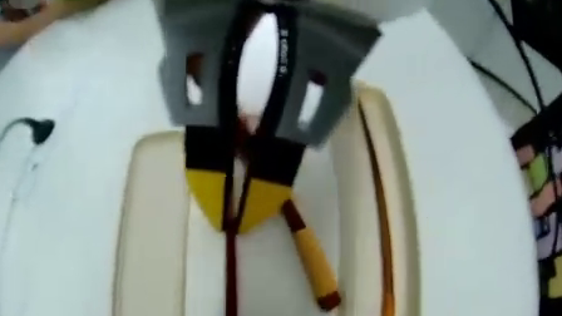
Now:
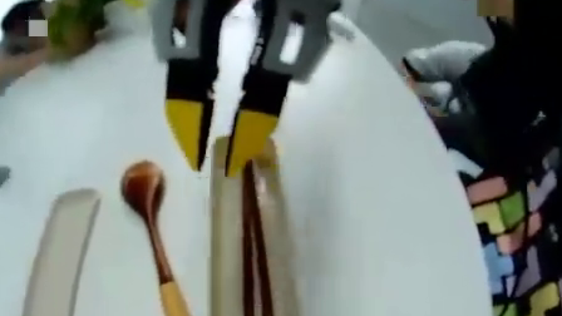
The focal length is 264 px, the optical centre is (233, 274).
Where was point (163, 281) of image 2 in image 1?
[295, 228]
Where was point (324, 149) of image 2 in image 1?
[409, 107]
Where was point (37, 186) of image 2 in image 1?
[96, 132]
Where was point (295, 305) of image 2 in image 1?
[411, 252]
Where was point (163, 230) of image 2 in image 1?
hidden
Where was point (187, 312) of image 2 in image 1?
[323, 258]
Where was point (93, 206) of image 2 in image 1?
hidden
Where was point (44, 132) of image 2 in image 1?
[87, 79]
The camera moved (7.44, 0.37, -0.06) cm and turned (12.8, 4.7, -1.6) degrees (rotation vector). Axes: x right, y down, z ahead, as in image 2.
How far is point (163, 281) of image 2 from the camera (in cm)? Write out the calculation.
In image 1: (295, 228)
Lens distortion: small
With the camera's turn undone = (295, 228) rotated by (-12.8, -4.7, 1.6) degrees = (272, 289)
Shift in x = 272 - 163 = 109 px
Pixels from centre = 272 - 233 = 39 px
Depth = (focal length × move right - pixels from centre × move ahead) / shift = (264 × 7.44 - 39 × (-0.06)) / 109 = (1964.16 - (-2.34)) / 109 = 1966.5 / 109 = 18.0 cm
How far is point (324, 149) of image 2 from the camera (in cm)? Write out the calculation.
In image 1: (409, 107)
Lens distortion: too large to triangulate
Depth by eye ≈ 22.2 cm
